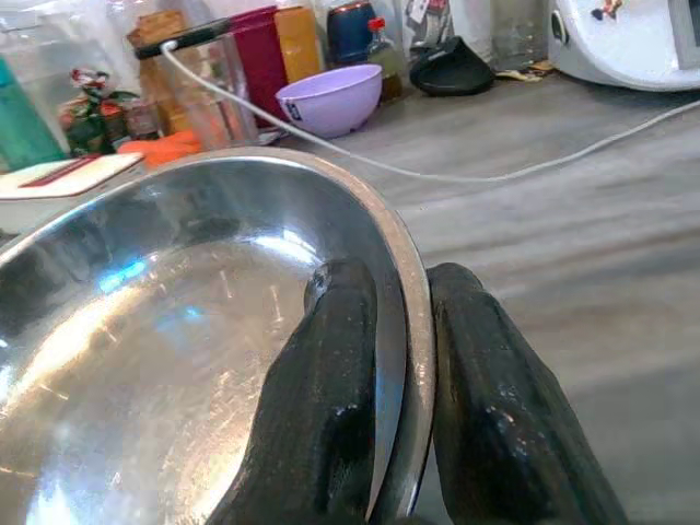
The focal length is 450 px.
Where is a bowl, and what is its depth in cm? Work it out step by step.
Pixel: (329, 104)
Endpoints: (288, 118), (381, 89)
Apparent span = √((381 - 288)² + (118 - 89)²) = 97 px
Real span ≈ 11.4 cm
Distance from the camera = focal length × real span / apparent span = 450 × 11.4 / 97 = 52.9 cm
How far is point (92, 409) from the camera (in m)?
0.147
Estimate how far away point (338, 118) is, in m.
0.513
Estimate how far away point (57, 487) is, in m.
0.132
